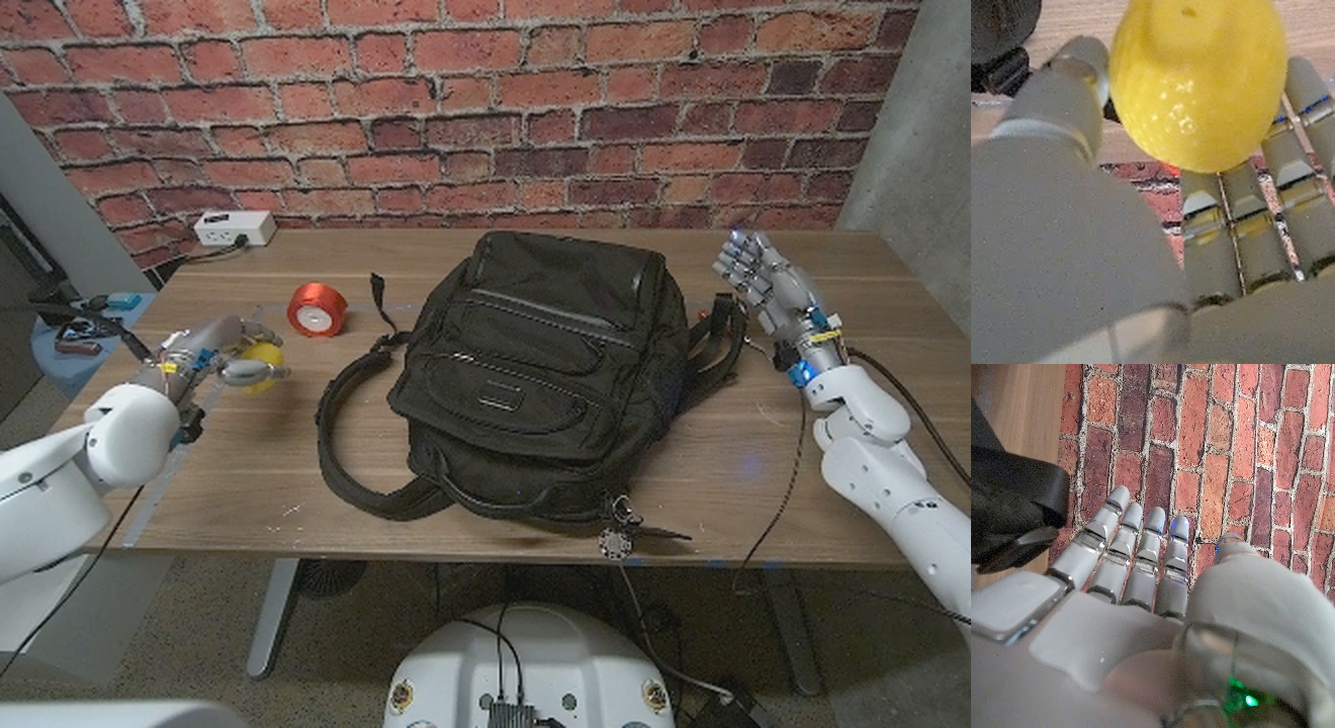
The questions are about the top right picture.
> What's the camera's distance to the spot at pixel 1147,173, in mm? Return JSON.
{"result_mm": 655}
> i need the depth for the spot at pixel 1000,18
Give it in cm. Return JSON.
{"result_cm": 21}
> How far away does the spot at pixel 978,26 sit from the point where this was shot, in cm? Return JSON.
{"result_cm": 20}
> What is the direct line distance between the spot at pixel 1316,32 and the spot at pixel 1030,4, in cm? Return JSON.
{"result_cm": 19}
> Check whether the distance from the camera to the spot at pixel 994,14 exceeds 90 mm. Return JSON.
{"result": true}
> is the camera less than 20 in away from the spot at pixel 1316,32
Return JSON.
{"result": true}
